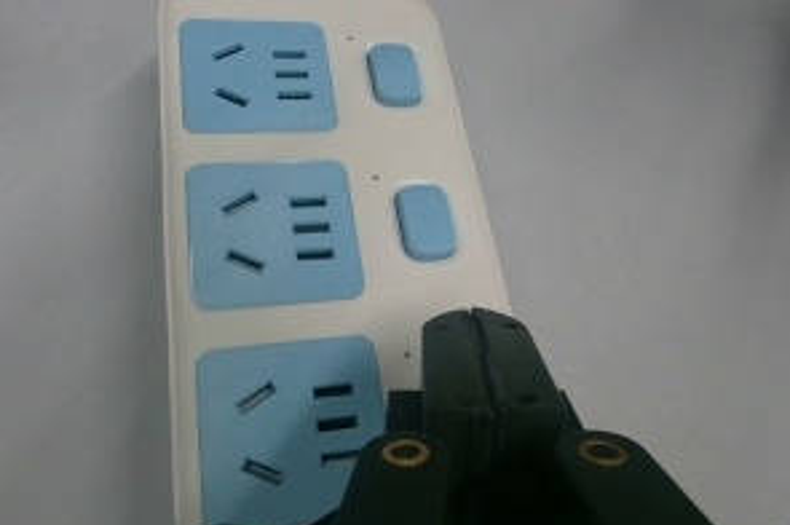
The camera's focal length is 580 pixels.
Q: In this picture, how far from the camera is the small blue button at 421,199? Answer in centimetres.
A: 13.3 centimetres
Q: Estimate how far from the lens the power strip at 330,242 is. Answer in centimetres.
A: 12.5 centimetres
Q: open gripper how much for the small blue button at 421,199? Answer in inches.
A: 0.5 inches
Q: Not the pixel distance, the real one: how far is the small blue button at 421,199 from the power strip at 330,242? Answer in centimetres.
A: 2.4 centimetres
